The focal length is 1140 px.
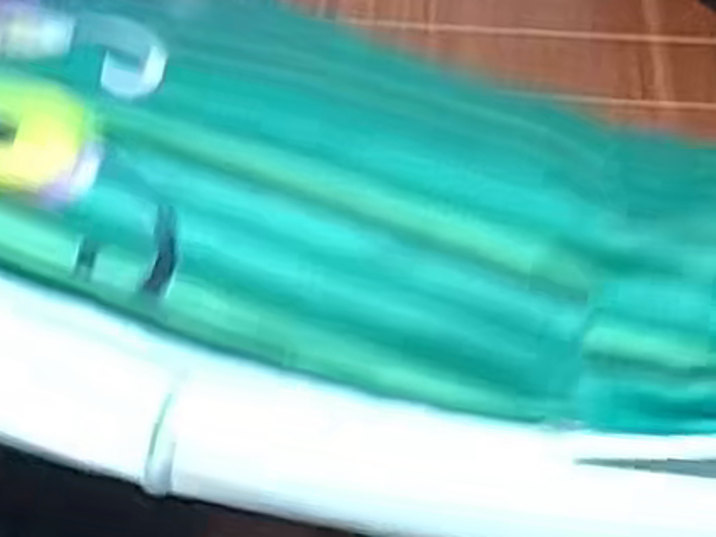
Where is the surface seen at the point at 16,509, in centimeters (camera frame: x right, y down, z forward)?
(-13.3, 9.3, 45.6)

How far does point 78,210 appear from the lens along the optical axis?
30.6cm

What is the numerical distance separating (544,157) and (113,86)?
0.128 m

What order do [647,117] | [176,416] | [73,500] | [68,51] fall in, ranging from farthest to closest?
[647,117] → [73,500] → [68,51] → [176,416]

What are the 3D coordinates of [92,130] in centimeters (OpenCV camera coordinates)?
(-7.4, -3.8, 31.6)

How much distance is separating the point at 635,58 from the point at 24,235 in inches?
19.97

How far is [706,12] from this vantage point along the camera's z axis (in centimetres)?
74.7

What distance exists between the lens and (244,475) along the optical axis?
12.15 inches

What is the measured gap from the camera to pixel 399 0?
0.761m

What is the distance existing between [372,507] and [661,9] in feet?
1.761

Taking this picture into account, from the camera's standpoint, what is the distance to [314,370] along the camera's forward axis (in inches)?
12.39

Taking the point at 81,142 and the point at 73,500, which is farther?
the point at 73,500

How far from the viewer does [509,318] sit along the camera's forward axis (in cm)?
32.1

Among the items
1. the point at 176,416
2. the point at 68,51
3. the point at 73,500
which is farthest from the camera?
the point at 73,500

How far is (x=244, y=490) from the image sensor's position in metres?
0.309

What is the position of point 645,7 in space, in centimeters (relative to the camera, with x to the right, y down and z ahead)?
(19.4, -17.6, 75.4)

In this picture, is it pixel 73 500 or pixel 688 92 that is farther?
pixel 688 92

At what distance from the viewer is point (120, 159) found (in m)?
0.313

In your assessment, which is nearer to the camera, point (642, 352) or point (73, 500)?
point (642, 352)

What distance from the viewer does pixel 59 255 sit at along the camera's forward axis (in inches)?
12.06

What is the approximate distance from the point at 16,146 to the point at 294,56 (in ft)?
0.299

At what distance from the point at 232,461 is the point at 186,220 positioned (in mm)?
66
